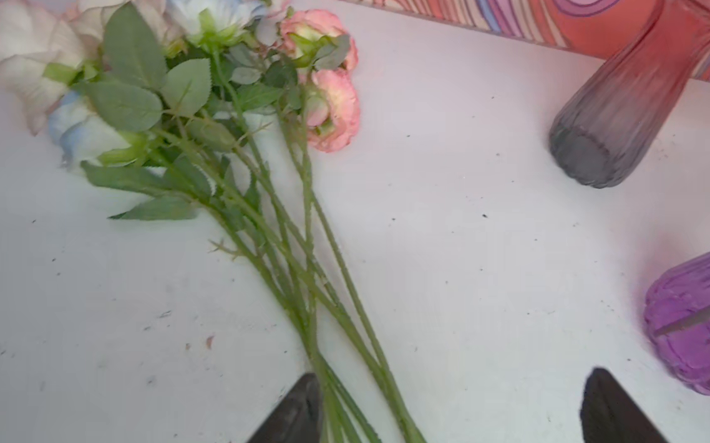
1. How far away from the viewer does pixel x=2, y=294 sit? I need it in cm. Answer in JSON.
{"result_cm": 32.5}
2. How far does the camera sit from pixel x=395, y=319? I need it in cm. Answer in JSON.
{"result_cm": 33.8}
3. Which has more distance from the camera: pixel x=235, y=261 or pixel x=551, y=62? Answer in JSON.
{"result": "pixel x=551, y=62"}
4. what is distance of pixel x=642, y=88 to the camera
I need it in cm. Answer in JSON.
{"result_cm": 33.4}
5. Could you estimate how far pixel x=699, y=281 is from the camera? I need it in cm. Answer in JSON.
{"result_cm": 30.1}
